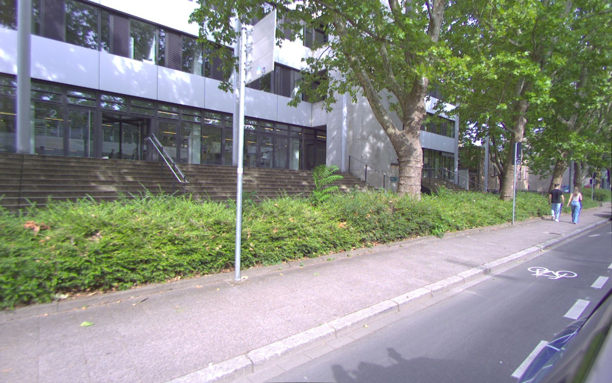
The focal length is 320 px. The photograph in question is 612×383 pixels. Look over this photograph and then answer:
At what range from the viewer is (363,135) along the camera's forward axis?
65.1ft

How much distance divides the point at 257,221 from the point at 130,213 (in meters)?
2.14

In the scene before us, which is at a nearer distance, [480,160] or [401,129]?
[401,129]

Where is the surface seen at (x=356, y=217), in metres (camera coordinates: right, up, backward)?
(1.19, -0.63, -6.93)

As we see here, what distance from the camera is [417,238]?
26.3ft

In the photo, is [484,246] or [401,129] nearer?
[484,246]

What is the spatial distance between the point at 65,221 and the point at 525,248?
947cm

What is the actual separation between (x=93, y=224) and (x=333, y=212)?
430 centimetres

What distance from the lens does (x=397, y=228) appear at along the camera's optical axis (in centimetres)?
767

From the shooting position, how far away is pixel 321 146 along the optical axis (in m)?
26.5

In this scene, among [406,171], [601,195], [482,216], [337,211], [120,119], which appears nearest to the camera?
[337,211]

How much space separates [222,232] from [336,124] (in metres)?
17.0

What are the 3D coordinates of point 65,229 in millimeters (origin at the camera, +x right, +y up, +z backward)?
(-2728, -467, -3651)

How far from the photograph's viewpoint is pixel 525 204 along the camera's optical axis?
14344mm

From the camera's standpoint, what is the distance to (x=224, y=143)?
18.7 m

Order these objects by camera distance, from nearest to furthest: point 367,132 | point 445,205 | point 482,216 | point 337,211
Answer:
point 337,211
point 445,205
point 482,216
point 367,132

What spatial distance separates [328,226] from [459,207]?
7022 mm

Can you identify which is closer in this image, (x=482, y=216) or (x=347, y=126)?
(x=482, y=216)

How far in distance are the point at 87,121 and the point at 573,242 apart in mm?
19013

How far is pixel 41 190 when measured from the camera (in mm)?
8314

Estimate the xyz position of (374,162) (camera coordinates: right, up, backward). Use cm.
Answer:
(460, 156, -2000)

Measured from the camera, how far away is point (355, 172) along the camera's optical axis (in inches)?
785

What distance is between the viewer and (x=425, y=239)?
26.9ft
